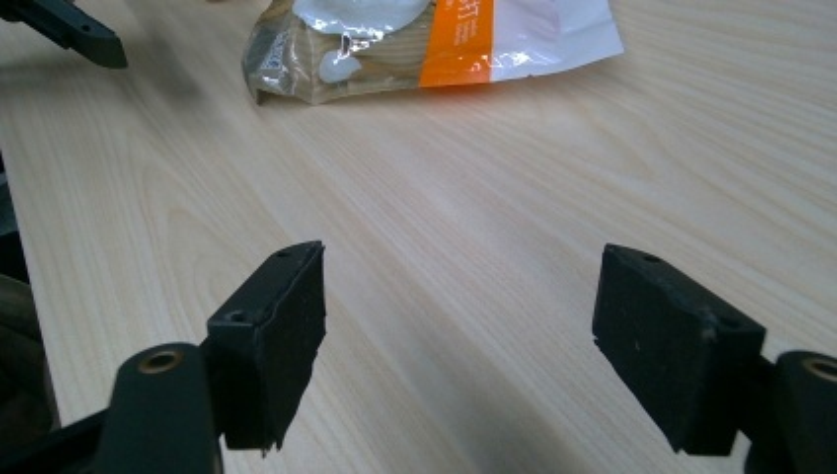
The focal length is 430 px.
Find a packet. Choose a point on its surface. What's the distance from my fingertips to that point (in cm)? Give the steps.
Where the fingertips would meet: at (451, 269), depth ≈ 11.2 cm
Packet: at (332, 50), depth ≈ 24.4 cm
Forward = object depth - fingertip depth = 24.4 - 11.2 = 13.2 cm
Right of the fingertips ≈ -5.7 cm
Down from the fingertips ≈ -11.5 cm
Total distance = √(forward² + right² + down²) = √(13.2² + (-5.7)² + (-11.5)²) = 18.4 cm
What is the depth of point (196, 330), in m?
0.173
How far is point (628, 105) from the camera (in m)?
0.204
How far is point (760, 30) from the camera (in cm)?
21.8
